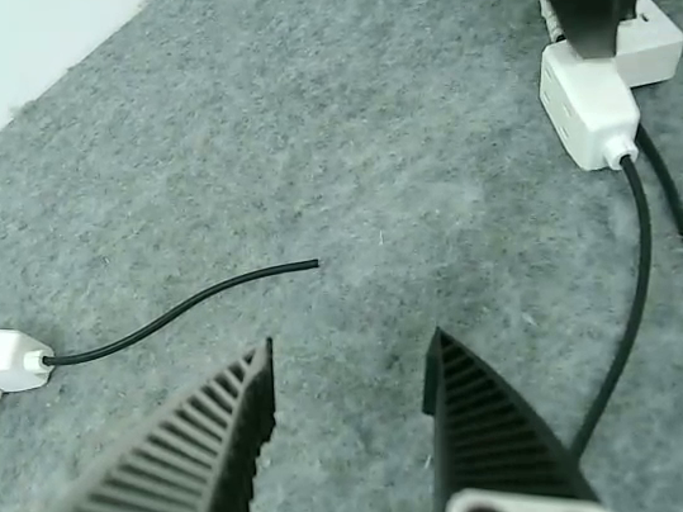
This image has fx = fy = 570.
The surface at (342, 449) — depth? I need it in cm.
20.2 cm
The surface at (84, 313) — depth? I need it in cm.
28.0 cm
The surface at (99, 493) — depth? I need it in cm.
8.3 cm
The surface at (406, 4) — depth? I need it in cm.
32.1 cm
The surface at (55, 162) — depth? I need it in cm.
35.7 cm
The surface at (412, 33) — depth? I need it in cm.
30.6 cm
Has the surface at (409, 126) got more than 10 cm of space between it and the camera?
yes
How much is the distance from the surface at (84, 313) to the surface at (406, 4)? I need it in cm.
23.8 cm
